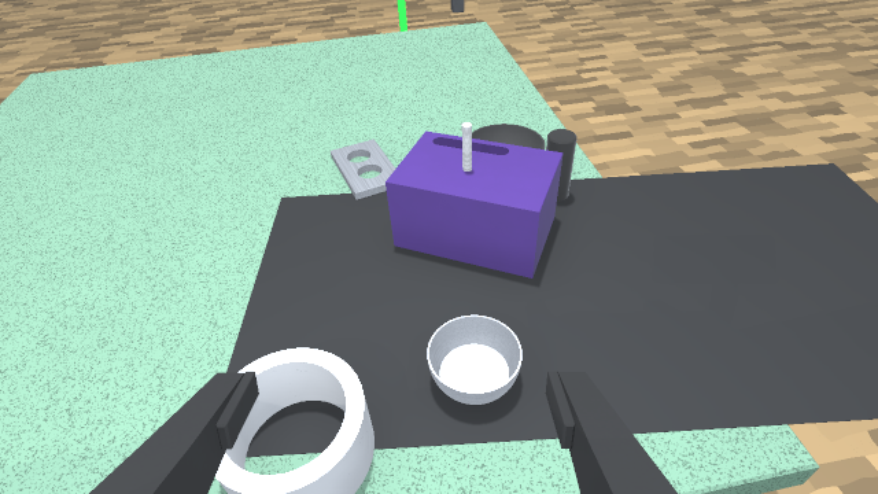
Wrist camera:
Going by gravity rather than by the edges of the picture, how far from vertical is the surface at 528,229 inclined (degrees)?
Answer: 0
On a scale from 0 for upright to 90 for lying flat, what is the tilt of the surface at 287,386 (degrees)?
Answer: 0
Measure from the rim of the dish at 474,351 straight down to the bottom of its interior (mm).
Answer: 25
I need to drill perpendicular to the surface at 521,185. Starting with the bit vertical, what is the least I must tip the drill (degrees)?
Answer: 0
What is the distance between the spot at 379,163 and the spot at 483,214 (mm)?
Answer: 204
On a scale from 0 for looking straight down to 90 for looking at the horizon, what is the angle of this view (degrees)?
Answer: 48
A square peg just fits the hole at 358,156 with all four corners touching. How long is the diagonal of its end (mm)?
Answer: 28
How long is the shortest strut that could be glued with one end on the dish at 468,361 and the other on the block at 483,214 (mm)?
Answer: 79
